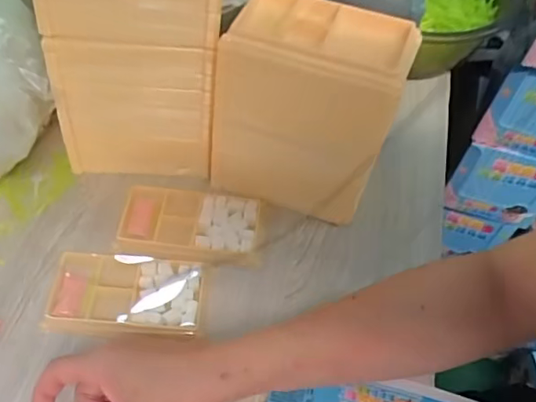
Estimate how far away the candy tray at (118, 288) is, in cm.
44.5
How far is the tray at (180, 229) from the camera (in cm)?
48.7
